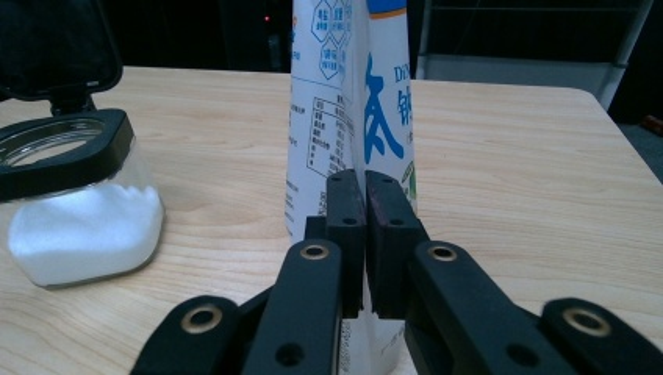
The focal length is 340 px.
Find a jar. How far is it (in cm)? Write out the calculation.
Pixel: (82, 207)
Endpoints: (64, 117), (90, 279)
Size in the image = sqrt((90 - 64)^2 + (279 - 117)^2) = 164 px
Actual size: about 10.1 cm
Distance from the camera = focal length * actual size / size in the image = 340 * 10.1 / 164 = 20.9 cm
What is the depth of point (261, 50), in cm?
153.9
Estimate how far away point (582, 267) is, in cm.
19.1
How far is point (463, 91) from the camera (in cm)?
42.9
